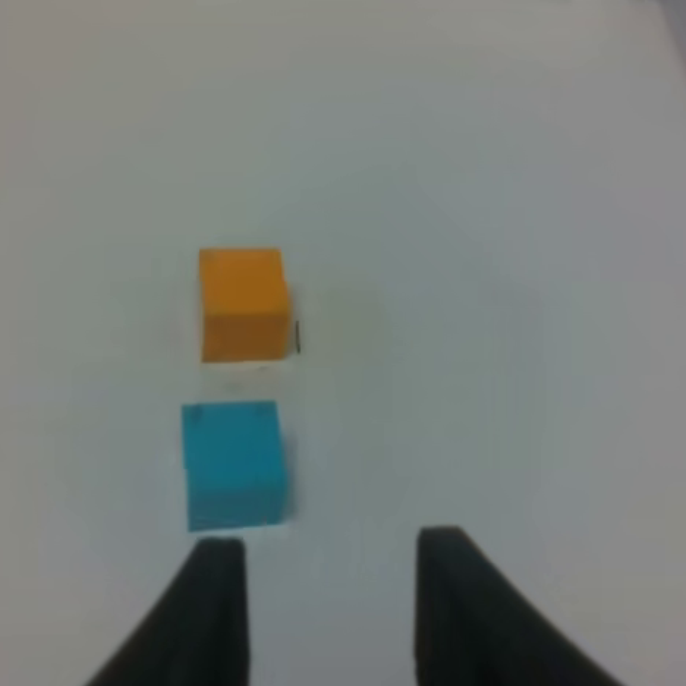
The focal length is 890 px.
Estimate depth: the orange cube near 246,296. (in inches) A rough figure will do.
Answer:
16
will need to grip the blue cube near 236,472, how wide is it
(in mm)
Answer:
40
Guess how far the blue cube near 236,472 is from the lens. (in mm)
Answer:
359
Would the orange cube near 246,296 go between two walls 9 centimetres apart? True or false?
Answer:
True
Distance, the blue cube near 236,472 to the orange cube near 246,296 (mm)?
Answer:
89
